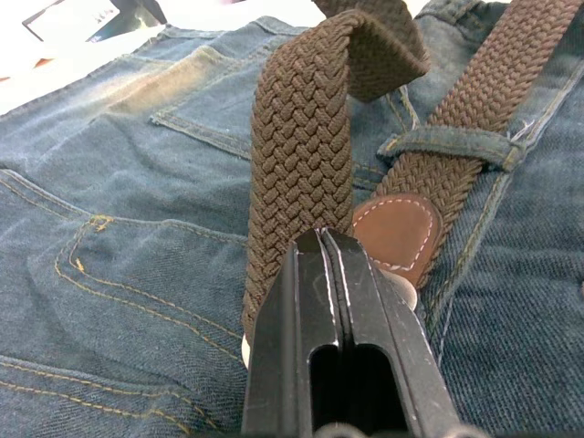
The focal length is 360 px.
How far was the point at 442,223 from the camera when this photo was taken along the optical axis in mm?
126

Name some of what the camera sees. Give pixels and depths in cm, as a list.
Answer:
- hump [307, 118]: 10.2 cm

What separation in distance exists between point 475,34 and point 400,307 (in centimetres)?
20.5

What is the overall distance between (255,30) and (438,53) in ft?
0.685

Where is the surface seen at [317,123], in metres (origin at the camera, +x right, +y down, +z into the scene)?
(0.007, -0.027, 0.101)

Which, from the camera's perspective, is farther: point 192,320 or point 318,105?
point 192,320

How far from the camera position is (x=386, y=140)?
0.172m

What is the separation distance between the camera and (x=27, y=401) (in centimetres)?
13.3

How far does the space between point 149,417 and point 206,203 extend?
9.8 centimetres

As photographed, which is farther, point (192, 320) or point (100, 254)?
point (100, 254)

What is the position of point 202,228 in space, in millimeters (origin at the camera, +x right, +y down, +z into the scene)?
(-42, 5, 167)

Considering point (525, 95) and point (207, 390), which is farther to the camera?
point (525, 95)

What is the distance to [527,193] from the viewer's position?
14.0cm

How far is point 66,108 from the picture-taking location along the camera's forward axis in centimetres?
34.0

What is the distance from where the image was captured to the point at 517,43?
6.46 inches

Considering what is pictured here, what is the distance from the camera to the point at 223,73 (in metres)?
0.303

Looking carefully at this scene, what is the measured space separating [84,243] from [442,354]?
170mm

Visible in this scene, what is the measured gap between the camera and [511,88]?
6.11 inches
